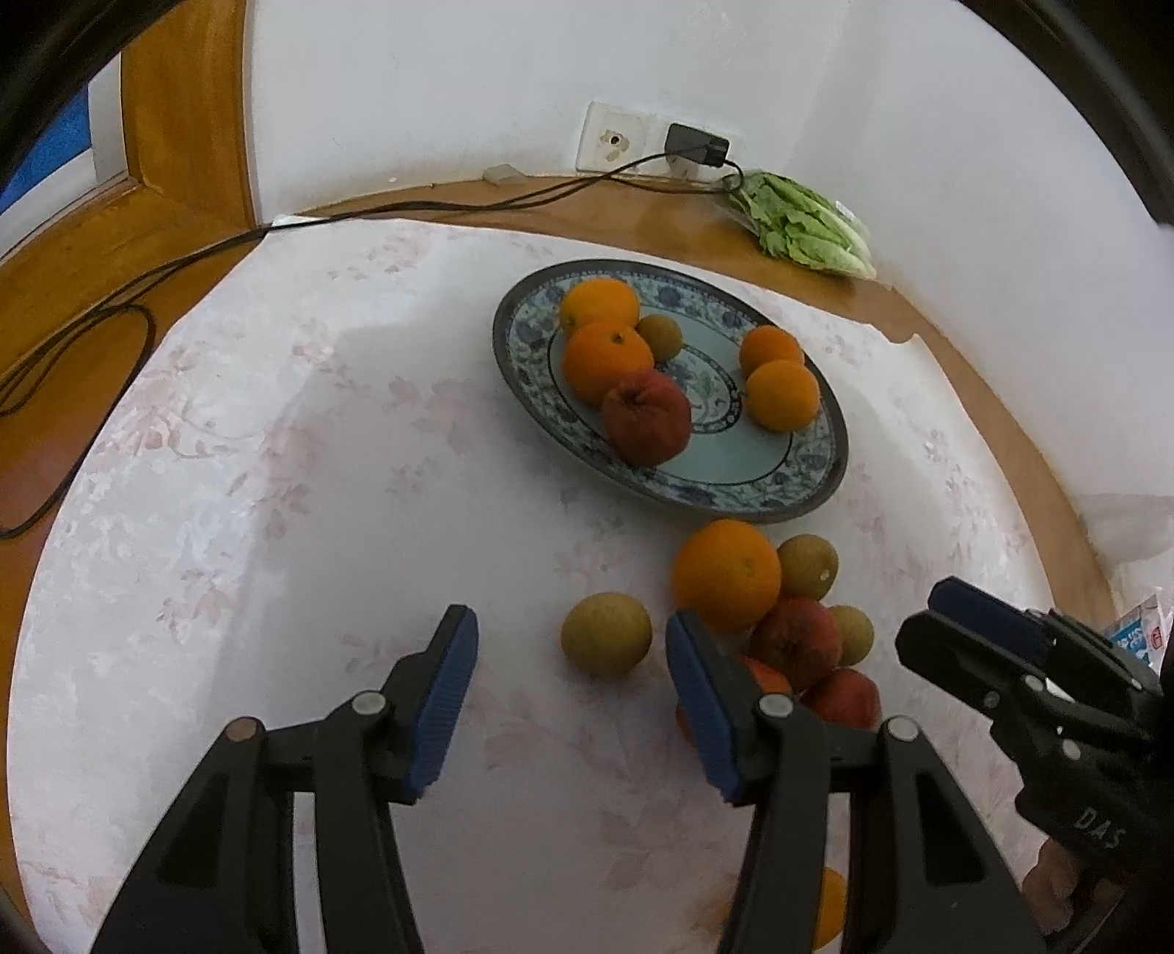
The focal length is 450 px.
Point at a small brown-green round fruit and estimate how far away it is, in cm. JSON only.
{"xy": [605, 637], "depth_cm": 11.6}
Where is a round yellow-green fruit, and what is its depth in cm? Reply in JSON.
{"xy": [858, 634], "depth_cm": 13.0}
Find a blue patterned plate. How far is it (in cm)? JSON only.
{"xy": [735, 468], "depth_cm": 17.9}
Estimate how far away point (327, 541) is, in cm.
13.1
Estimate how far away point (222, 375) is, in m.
0.157
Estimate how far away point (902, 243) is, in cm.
45.1
